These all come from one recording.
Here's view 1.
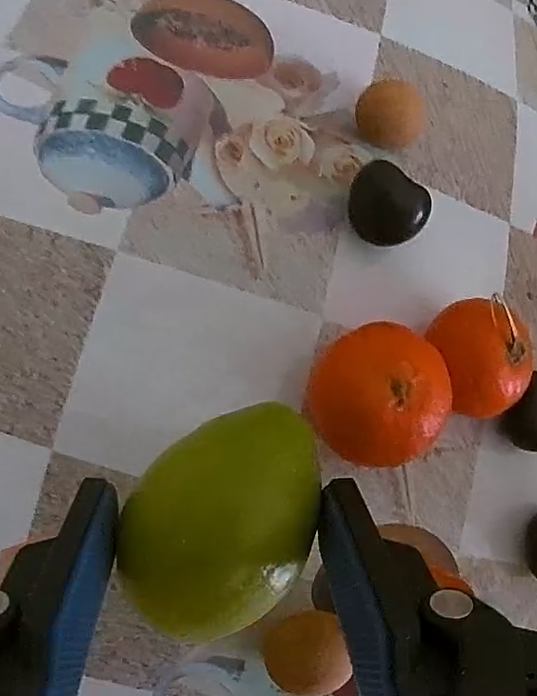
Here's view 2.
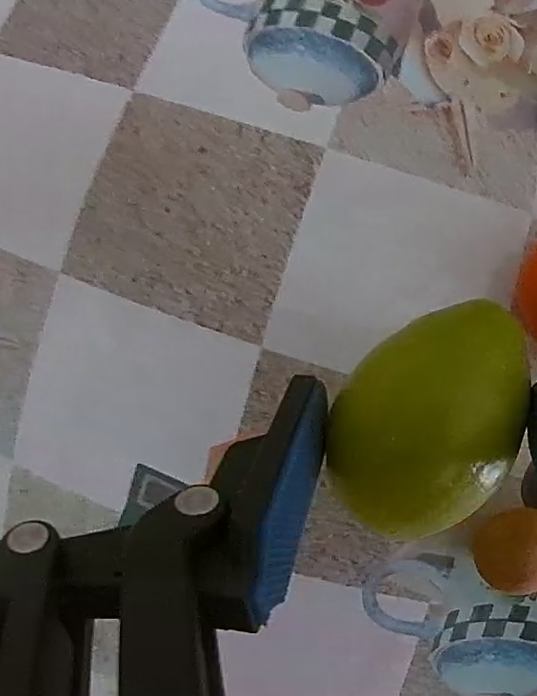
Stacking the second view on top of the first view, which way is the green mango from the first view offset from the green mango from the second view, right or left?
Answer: left
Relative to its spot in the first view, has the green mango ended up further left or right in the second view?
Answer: right
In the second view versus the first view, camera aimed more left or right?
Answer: left
